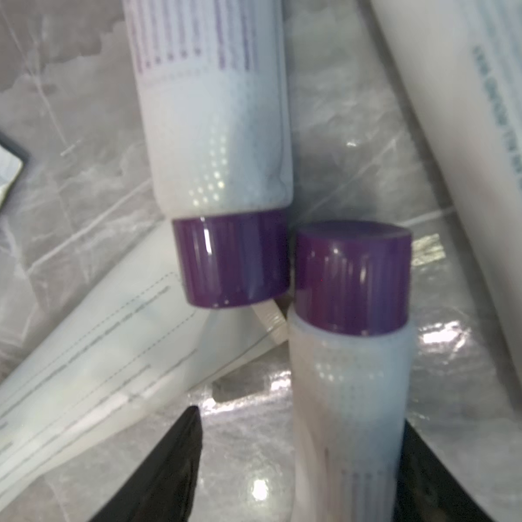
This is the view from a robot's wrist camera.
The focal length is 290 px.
[request] Relative to the gripper's current aim, how far over and up or down is the tube at (x=208, y=53) (centimeters)?
[reply] 1.8 cm to the left, 9.6 cm up
[request] What is the forward (approach-axis) distance from the jaw tips to the tube at (x=208, y=53) (centimeters)?
[reply] 0.8 cm
